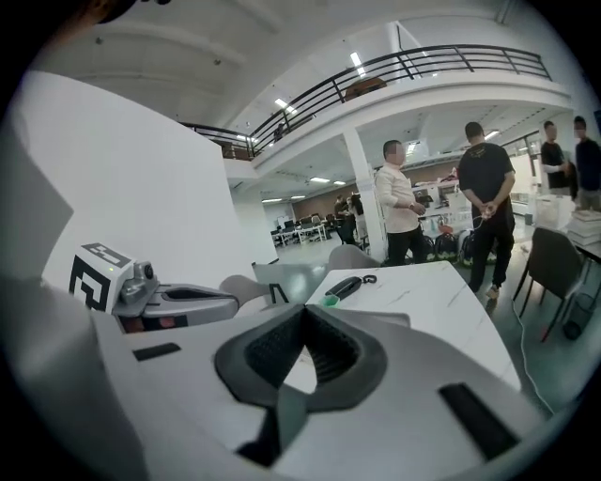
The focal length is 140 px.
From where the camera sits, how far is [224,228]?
1.158 metres

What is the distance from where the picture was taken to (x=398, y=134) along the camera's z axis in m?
2.579

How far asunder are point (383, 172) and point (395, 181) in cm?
13.9

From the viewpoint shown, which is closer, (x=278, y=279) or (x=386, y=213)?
(x=386, y=213)

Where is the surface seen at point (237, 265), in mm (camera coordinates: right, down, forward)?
(-618, 264, 1212)

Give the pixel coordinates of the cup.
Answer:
(329, 301)

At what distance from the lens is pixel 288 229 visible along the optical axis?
568.6 centimetres

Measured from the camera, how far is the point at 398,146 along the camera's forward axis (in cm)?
107.2

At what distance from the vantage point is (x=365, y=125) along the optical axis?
1858mm

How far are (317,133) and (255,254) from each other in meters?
3.681

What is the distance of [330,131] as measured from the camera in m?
2.132

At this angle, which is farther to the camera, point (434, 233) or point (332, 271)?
point (434, 233)

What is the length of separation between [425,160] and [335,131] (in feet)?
5.017

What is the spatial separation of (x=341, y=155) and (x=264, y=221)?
3.221 meters

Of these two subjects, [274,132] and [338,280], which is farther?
[274,132]

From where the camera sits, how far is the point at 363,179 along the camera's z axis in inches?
83.13

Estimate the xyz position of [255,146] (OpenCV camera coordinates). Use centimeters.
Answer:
(-129.3, -240.1, 328.2)

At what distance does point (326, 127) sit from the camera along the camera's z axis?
7.011ft
